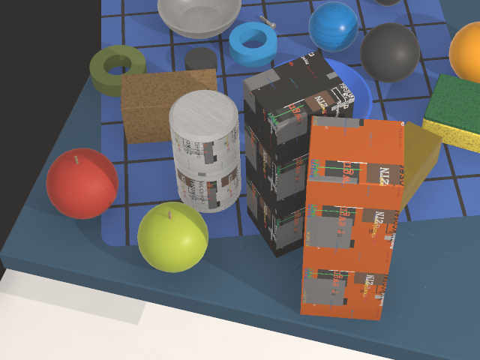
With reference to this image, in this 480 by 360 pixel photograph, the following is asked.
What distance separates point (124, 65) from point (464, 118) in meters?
0.39

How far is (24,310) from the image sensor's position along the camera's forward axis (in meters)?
1.70

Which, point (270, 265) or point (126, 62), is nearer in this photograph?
point (270, 265)

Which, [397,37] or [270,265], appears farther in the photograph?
[397,37]

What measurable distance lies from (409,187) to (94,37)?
1.11m

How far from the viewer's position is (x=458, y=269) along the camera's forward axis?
95.2 cm

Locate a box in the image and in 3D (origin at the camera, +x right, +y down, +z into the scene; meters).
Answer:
(286, 142), at (0.039, -0.032, 0.827)

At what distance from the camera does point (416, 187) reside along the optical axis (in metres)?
1.00

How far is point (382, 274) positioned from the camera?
0.85 metres

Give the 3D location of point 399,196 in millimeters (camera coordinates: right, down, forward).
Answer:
(125, 13, 761)

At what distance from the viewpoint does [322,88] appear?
83.1cm

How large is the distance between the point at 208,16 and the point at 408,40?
25.2cm

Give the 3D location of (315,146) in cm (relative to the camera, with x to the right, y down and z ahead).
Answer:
(6.0, -2.7, 77.7)

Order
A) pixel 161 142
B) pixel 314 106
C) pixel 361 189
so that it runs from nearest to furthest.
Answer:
pixel 361 189, pixel 314 106, pixel 161 142

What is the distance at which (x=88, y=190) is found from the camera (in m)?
0.95

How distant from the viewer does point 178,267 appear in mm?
926

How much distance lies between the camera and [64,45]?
1799 mm

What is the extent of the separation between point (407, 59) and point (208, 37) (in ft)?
0.77
